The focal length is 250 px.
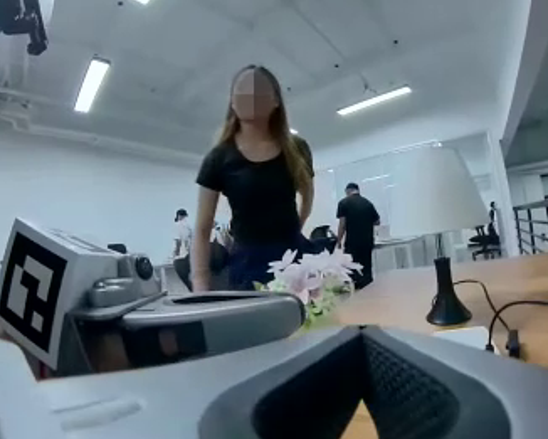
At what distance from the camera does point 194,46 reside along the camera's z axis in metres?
3.25

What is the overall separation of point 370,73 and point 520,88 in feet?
8.56

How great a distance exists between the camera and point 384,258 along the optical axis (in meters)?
3.48

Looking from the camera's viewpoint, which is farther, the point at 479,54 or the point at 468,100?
the point at 468,100

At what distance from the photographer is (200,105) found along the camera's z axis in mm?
4854

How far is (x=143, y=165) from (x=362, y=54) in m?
4.51

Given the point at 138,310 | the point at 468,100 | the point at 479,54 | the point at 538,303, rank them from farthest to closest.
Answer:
1. the point at 468,100
2. the point at 479,54
3. the point at 538,303
4. the point at 138,310

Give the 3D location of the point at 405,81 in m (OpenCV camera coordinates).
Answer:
(2.216, -2.510, 3.709)

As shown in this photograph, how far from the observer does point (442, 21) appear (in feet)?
7.37

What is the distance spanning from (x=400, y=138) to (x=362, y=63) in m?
1.51

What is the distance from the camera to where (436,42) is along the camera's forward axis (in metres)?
2.67

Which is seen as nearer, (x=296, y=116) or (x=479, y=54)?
(x=479, y=54)

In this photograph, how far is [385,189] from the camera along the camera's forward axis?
4165 millimetres

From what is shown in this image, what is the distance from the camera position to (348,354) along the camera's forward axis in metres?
0.10

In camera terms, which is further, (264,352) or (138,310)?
(138,310)

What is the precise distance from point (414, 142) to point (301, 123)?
245.7cm

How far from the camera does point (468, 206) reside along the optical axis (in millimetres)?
348

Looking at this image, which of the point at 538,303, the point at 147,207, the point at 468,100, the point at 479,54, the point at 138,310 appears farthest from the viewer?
the point at 147,207

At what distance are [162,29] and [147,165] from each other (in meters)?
2.79

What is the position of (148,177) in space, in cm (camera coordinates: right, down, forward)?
(-251.0, -78.5, 513.4)

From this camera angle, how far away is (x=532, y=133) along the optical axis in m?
3.37

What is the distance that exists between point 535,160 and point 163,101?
25.468ft

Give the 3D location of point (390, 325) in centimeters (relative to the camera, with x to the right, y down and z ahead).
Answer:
(23.7, 23.5, 48.6)
